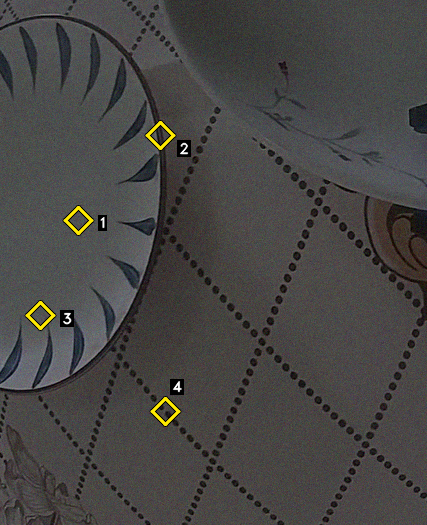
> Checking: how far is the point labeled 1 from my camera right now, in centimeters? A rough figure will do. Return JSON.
{"result_cm": 21}
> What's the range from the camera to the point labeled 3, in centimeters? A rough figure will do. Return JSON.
{"result_cm": 21}
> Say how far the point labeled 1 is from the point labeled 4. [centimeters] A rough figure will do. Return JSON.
{"result_cm": 9}
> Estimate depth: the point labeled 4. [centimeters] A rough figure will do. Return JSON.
{"result_cm": 19}
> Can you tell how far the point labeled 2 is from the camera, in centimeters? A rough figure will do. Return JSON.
{"result_cm": 18}
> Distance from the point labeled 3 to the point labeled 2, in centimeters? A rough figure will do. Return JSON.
{"result_cm": 11}
